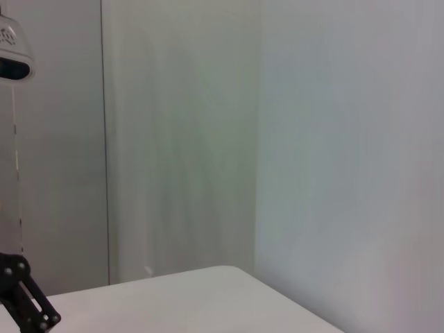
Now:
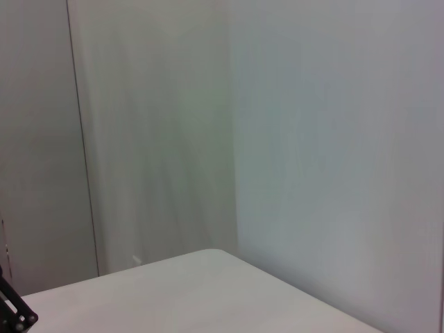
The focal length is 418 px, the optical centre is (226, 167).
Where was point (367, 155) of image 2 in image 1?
[394, 185]
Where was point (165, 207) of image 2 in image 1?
[182, 220]
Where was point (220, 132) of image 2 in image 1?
[244, 150]
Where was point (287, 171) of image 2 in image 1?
[310, 193]
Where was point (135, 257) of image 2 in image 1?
[147, 267]
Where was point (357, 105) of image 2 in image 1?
[387, 134]
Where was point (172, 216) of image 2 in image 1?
[188, 229]
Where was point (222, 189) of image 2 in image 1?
[241, 206]
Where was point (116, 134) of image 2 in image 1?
[139, 145]
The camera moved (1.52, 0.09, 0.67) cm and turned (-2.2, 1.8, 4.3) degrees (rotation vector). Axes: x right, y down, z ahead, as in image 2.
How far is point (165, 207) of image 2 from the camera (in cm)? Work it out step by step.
In image 1: (182, 220)
Lens distortion: small
Corrected for the turn = (182, 220) rotated by (2.2, -1.8, -4.3) degrees = (172, 208)
Shift in x = 172 − 165 = 7 px, too small to triangulate
Depth ≈ 96.8 cm
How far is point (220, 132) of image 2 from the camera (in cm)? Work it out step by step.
In image 1: (244, 150)
Lens distortion: small
Corrected for the turn = (244, 150) rotated by (2.2, -1.8, -4.3) degrees = (229, 133)
Shift in x = 229 − 220 = 9 px, too small to triangulate
Depth ≈ 73.8 cm
